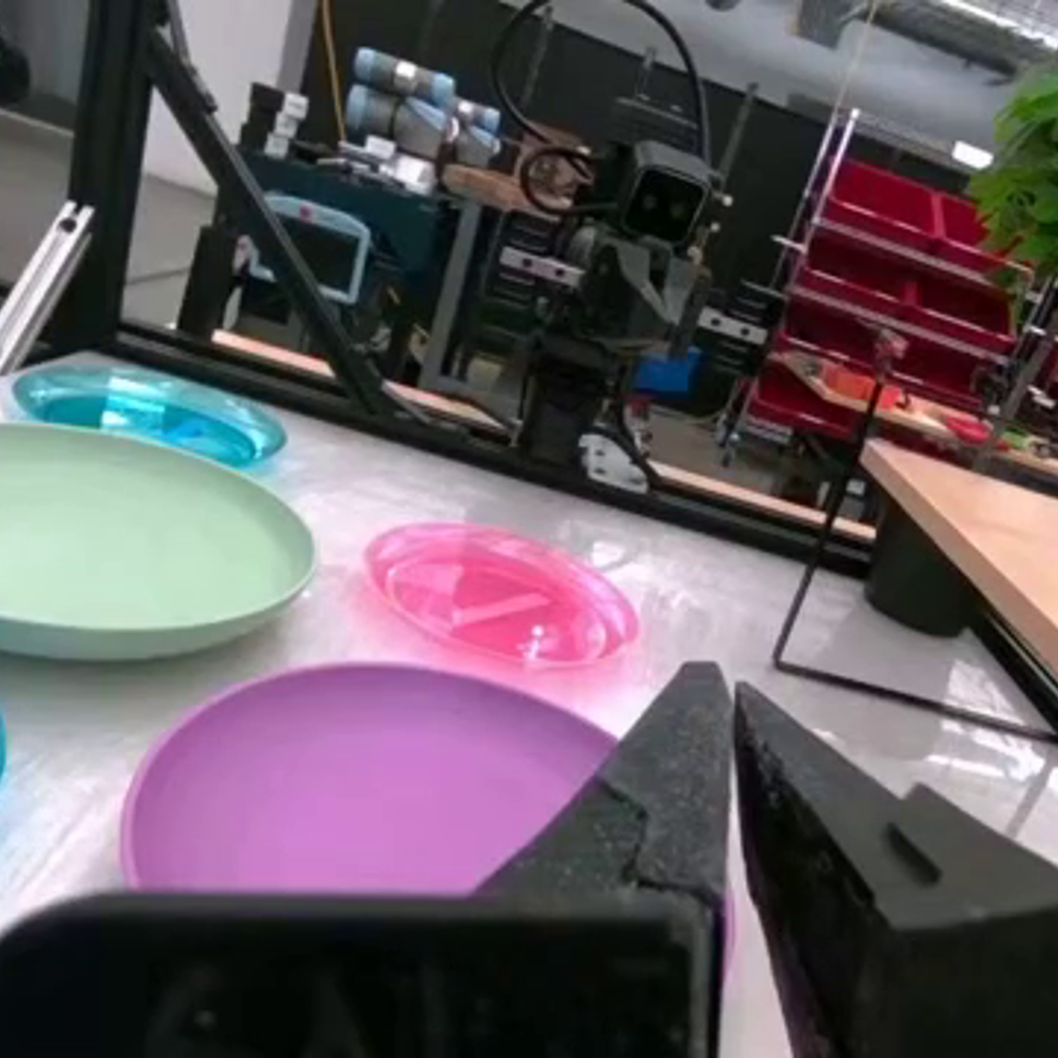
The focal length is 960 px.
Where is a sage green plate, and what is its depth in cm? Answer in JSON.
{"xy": [51, 542], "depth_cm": 42.0}
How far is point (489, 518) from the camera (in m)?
0.629
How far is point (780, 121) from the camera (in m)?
3.382
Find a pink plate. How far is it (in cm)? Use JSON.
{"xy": [477, 583], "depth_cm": 53.1}
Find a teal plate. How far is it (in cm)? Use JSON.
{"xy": [130, 401], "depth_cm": 60.2}
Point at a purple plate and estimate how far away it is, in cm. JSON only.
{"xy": [360, 777], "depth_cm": 34.8}
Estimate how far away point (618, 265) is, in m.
0.535
